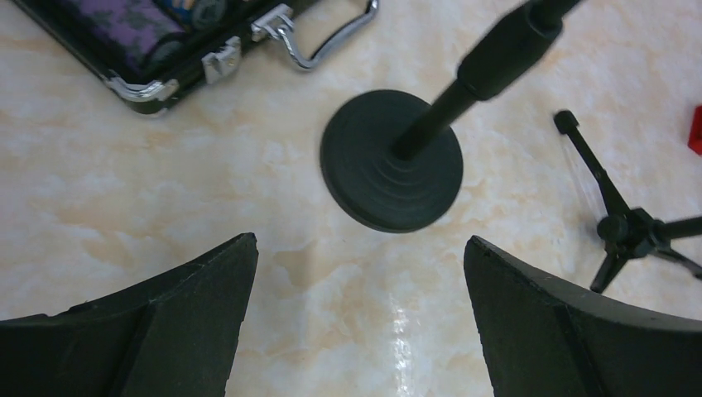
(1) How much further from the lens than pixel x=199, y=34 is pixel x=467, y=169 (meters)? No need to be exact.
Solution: 0.08 m
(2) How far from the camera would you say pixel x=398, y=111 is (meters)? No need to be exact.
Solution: 0.26 m
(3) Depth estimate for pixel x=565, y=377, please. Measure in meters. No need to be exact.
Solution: 0.08 m
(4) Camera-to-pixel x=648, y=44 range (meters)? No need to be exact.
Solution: 0.42 m
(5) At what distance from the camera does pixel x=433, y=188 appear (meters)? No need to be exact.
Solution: 0.26 m
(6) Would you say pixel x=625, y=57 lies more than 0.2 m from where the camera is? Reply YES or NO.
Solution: YES
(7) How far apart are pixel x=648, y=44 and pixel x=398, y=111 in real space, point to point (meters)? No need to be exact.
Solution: 0.37 m
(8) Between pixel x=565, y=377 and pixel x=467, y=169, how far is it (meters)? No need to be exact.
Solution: 0.23 m
